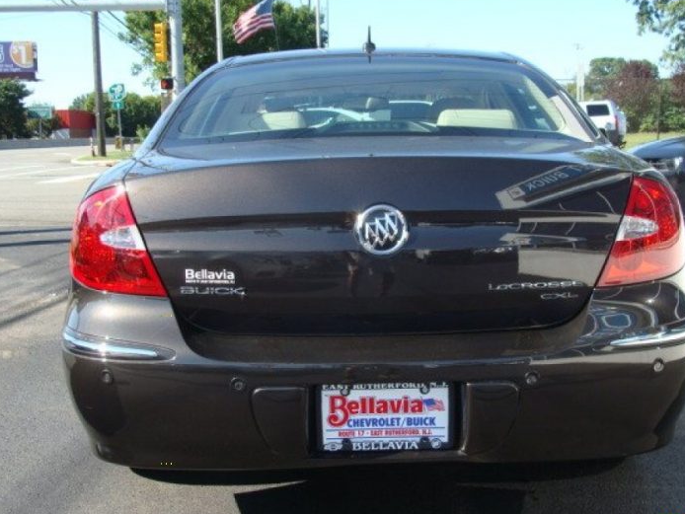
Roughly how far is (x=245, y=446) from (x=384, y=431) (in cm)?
40

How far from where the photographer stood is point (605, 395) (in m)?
2.44

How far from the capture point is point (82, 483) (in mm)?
3364

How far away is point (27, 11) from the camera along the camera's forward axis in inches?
742

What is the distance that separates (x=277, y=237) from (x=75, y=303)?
686 millimetres

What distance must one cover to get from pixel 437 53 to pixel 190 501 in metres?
2.20

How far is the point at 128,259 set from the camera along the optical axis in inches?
98.8

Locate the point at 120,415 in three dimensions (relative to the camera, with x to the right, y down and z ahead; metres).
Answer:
(-0.64, 0.46, 2.49)

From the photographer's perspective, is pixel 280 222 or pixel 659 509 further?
pixel 659 509

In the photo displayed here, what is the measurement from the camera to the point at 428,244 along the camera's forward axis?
243 centimetres

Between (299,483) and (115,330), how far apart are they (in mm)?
1163

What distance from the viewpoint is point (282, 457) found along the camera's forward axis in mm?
2455

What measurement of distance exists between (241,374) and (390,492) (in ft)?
3.67

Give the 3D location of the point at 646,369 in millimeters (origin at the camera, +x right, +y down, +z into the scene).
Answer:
(874, 324, 2462)

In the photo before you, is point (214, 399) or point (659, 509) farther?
point (659, 509)

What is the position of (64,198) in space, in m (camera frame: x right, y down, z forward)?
(-5.03, -1.05, 15.71)

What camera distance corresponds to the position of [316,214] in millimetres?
2437

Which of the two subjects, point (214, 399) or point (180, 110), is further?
point (180, 110)

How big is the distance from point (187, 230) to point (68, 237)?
8216 mm

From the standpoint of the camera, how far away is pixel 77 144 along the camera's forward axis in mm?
67605

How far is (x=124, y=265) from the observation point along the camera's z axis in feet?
8.25
